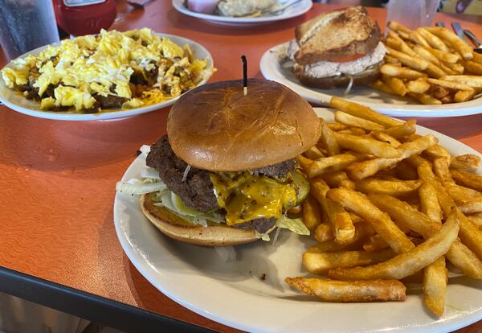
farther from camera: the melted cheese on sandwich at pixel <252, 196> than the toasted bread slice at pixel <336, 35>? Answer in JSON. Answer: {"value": false}
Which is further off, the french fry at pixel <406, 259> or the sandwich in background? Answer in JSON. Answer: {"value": "sandwich in background"}
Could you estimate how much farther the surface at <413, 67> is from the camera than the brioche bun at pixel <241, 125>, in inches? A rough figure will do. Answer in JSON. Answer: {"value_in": 9}
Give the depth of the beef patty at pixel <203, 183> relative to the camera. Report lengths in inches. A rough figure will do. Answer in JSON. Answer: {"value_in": 18}
